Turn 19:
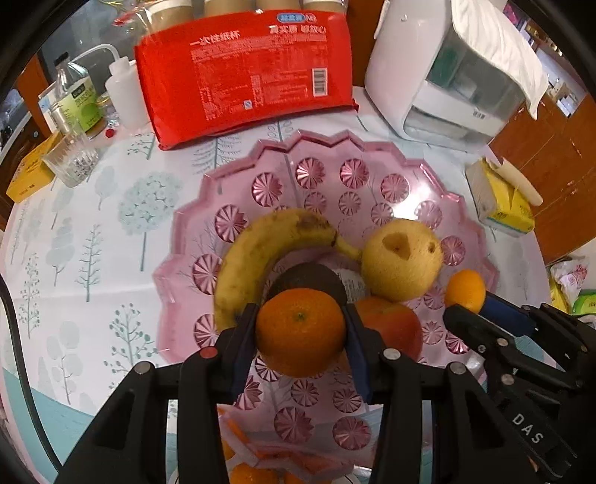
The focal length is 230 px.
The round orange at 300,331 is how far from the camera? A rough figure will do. Somewhere near 93 millimeters.
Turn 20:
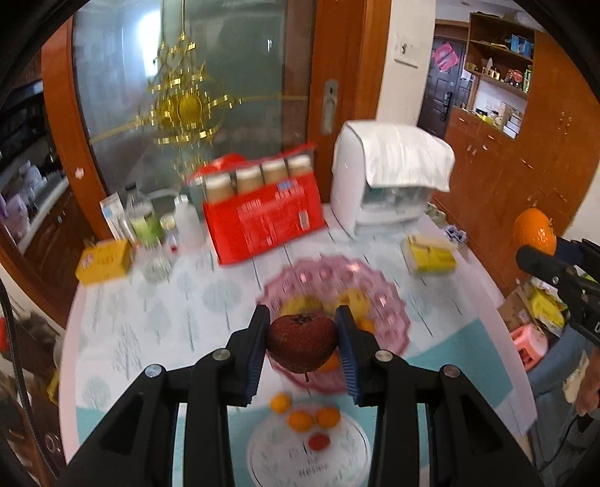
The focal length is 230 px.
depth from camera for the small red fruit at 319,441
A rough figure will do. The depth is 270 millimeters.
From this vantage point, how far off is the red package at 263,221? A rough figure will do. 500 millimeters, roughly.
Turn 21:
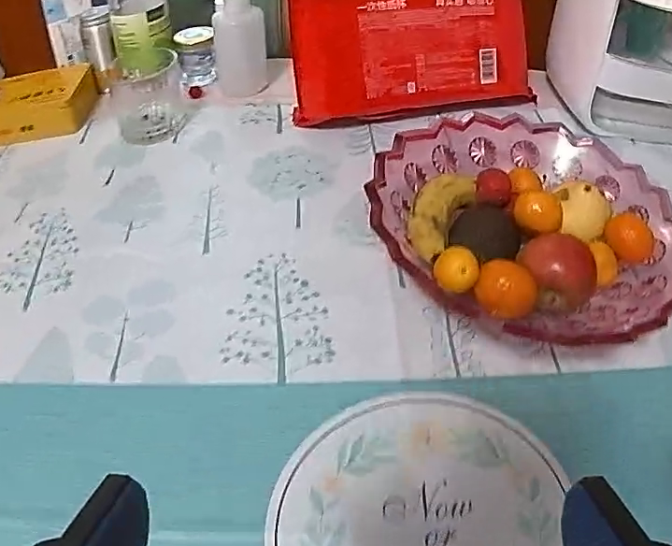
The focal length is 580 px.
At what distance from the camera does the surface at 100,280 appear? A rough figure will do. Roughly 470 millimeters from the viewpoint.
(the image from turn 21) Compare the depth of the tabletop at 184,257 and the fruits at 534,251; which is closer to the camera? That's the fruits.
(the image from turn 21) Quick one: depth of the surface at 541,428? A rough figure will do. Somewhere near 378 millimeters.
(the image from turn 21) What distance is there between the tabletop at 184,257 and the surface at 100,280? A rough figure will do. roughly 77 millimeters
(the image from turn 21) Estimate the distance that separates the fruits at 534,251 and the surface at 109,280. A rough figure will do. Approximately 349 millimeters.
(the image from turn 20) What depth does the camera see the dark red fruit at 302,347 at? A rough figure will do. Maybe 99 millimeters.
